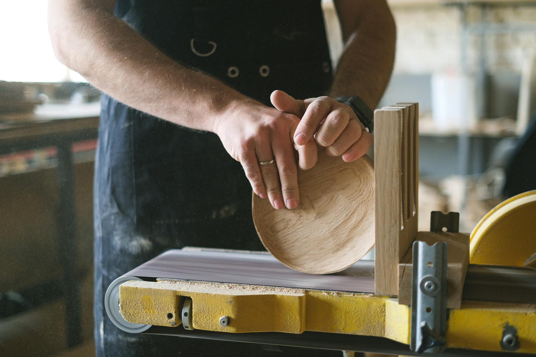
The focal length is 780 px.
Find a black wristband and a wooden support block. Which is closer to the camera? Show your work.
Black wristband: pixel (359, 111), depth ~ 113.3 cm
Wooden support block: pixel (395, 191), depth ~ 95.8 cm
Compare the depths: 95.8 < 113.3
Closer to the camera: wooden support block
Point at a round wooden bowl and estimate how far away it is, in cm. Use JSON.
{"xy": [322, 218], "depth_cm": 109.7}
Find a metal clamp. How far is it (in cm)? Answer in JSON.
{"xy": [428, 296], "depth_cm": 93.3}
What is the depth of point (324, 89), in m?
1.357
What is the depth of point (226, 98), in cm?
112.5
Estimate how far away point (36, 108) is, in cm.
120.5
